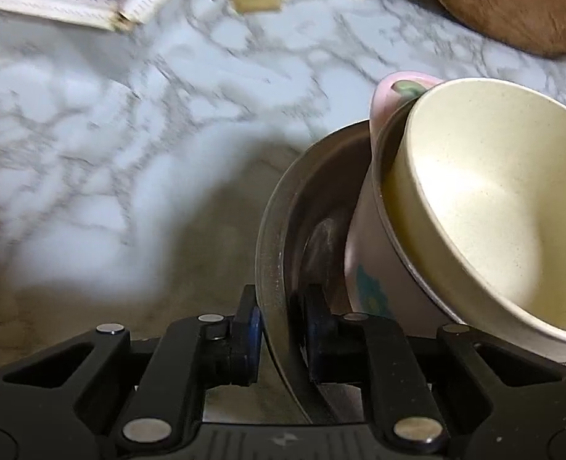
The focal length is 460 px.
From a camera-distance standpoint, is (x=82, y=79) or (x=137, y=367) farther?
(x=82, y=79)

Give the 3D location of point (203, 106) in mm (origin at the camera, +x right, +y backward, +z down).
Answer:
(-57, -316, -87)

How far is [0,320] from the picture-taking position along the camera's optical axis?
21.0 cm

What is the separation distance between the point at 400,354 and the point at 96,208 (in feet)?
0.724

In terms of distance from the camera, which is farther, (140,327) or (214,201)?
(214,201)

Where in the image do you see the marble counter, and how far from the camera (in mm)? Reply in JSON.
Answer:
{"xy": [42, 119], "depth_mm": 282}

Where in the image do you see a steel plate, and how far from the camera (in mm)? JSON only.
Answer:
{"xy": [274, 230], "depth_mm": 137}

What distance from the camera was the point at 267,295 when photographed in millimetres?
127

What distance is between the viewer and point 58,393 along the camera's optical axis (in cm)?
6.7

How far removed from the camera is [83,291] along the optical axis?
0.756 ft

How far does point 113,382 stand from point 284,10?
40.2 centimetres

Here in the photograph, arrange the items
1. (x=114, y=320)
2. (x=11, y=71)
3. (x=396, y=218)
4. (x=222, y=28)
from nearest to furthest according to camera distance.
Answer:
(x=396, y=218) → (x=114, y=320) → (x=11, y=71) → (x=222, y=28)

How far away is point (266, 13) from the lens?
397mm

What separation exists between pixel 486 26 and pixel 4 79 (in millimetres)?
491

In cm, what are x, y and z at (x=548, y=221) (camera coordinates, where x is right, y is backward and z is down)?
(10.8, -16.6, -0.1)

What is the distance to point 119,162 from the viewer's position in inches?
10.91

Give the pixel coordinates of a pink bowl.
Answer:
(388, 88)

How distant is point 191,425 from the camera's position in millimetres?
65

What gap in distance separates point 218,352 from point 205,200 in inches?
7.36

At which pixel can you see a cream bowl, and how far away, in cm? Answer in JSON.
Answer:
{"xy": [536, 217], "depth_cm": 16.8}

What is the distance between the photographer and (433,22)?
1.498 ft
